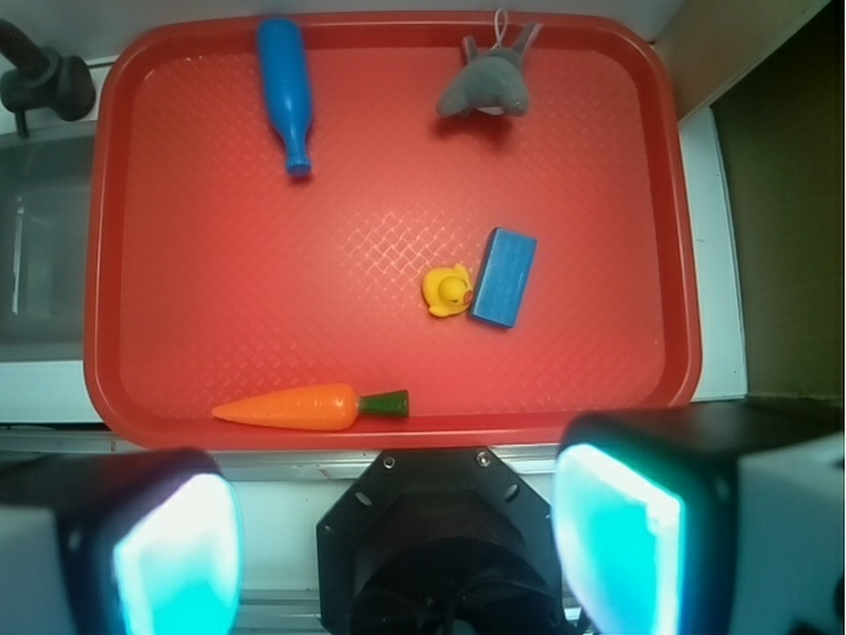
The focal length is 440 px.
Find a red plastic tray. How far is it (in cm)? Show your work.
Location: (159, 396)
Edges: (88, 235), (689, 226)
Span in the image = sqrt((689 - 88)^2 + (235 - 226)^2) = 601 px
Physical span ≈ 42.0 cm
Depth = focal length * physical span / span in the image = 440 * 42.0 / 601 = 30.7 cm
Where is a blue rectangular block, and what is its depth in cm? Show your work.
Location: (504, 278)
Edges: (490, 323), (516, 232)
Span in the image = sqrt((516 - 490)^2 + (323 - 232)^2) = 95 px
Physical span ≈ 6.3 cm
Depth = focal length * physical span / span in the image = 440 * 6.3 / 95 = 29.2 cm
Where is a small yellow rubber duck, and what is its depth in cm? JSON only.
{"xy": [450, 290], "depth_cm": 27.8}
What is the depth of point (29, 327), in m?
0.30
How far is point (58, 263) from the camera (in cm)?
30.2
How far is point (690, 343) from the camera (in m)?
0.29
